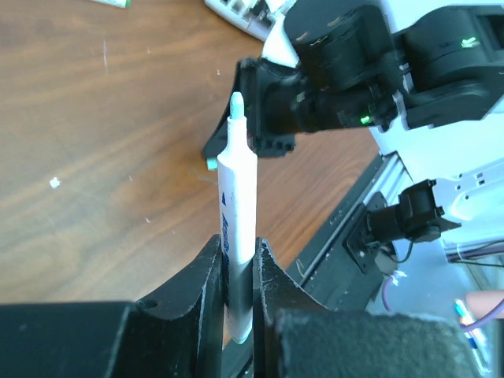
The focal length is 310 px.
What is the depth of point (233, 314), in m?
0.123
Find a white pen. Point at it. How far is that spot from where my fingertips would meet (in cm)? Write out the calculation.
Where the fingertips would meet: at (240, 242), depth ~ 14.8 cm
White pen: at (237, 161), depth ~ 9.4 cm
Ahead = object depth - fingertip depth = 9.4 - 14.8 = -5.4 cm
Right of the fingertips ~ 0.2 cm
Down from the fingertips ~ -3.3 cm
Distance = sqrt(ahead**2 + right**2 + down**2) = sqrt((-5.4)**2 + 0.2**2 + (-3.3)**2) = 6.3 cm
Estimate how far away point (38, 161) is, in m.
0.265
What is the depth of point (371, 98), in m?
0.241
